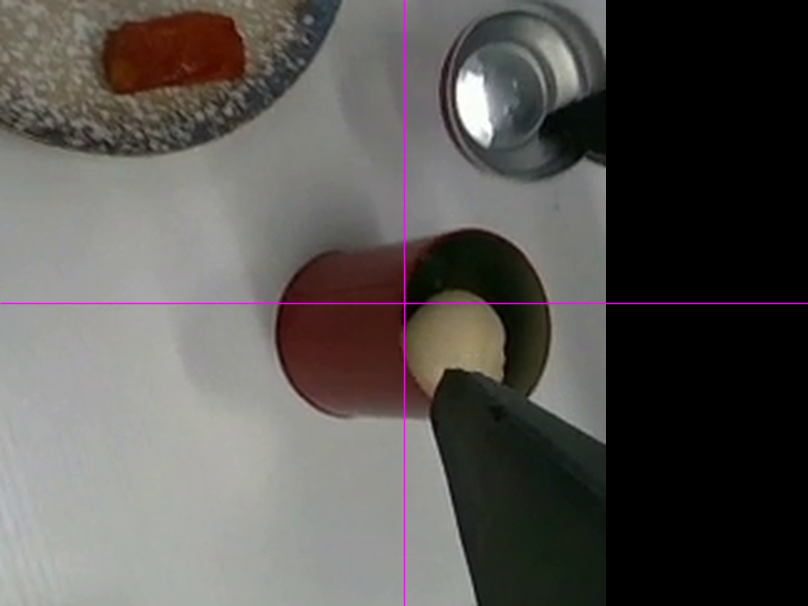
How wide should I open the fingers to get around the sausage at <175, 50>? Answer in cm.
3.2

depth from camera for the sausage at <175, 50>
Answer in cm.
44.7

